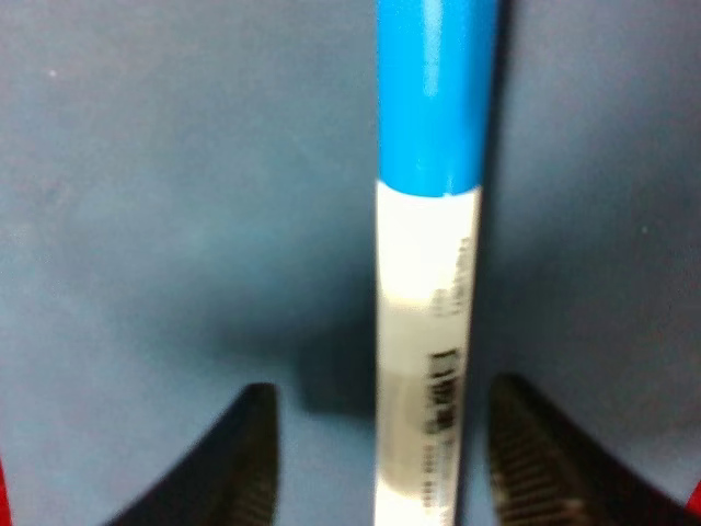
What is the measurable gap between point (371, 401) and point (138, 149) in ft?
0.23

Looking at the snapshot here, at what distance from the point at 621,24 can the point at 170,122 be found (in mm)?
72

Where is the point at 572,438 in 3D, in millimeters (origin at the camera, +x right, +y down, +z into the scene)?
(31, 25, 95)

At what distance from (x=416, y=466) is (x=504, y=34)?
0.08 meters

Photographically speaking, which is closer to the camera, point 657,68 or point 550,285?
point 657,68

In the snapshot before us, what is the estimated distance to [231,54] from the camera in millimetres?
105

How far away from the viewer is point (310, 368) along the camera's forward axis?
137 millimetres

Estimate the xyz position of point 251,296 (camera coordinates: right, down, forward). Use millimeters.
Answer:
(-19, 7, 129)

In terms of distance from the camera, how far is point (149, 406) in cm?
14.5

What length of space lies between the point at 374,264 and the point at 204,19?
50 millimetres

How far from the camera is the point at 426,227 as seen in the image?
0.10 m

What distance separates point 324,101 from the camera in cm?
10.8

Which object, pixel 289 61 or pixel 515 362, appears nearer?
pixel 289 61

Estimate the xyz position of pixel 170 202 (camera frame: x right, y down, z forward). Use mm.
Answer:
(-32, -10, 119)

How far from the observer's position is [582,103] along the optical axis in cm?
10.6

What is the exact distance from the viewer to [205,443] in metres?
0.10

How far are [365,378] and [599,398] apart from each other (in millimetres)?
48

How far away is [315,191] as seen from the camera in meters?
0.12

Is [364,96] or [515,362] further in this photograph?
[515,362]

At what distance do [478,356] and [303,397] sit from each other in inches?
1.48

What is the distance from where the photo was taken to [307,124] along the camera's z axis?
0.361 feet
